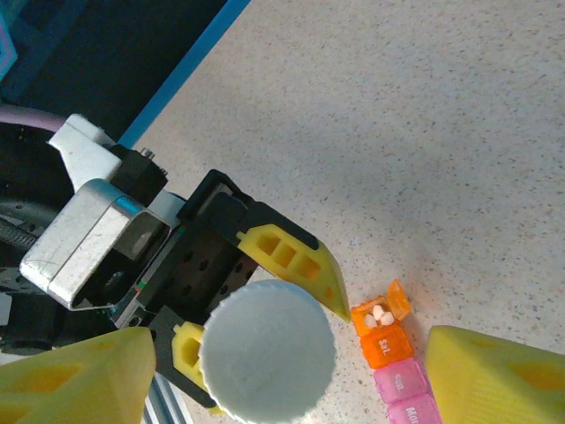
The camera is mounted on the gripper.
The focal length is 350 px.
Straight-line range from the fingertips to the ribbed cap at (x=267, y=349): 1.1 centimeters.
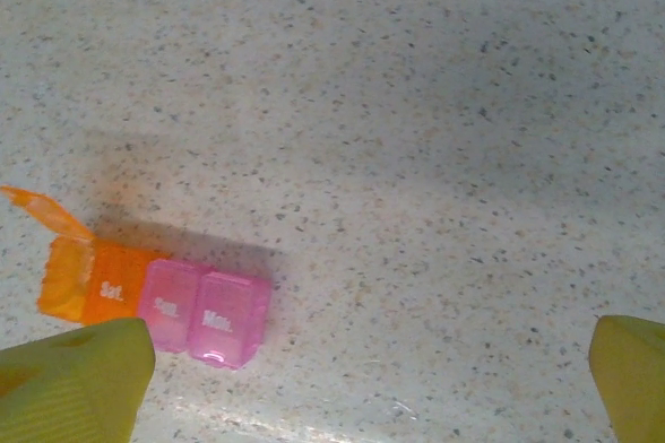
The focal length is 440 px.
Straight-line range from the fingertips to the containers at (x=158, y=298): 15.0 centimeters.
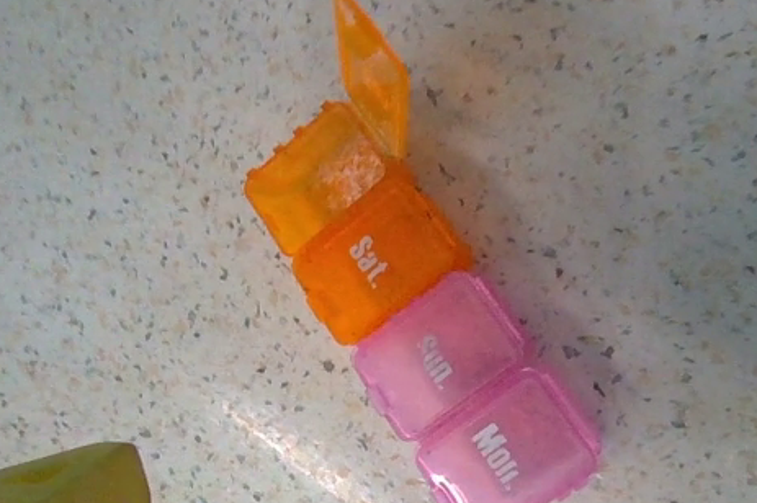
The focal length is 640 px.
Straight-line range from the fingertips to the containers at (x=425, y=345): 6.5 centimeters.
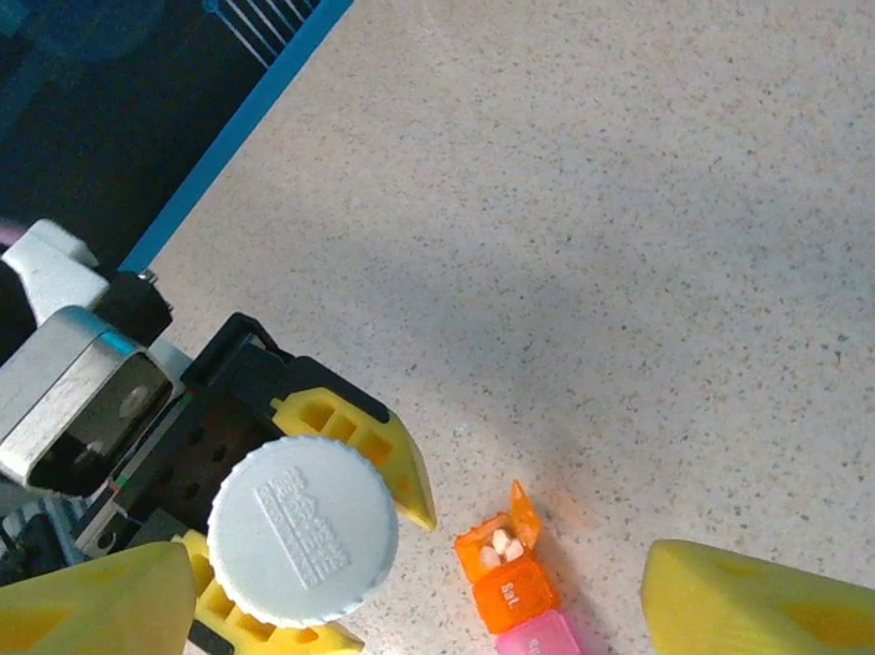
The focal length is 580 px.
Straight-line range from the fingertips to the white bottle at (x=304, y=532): 4.1 centimeters.
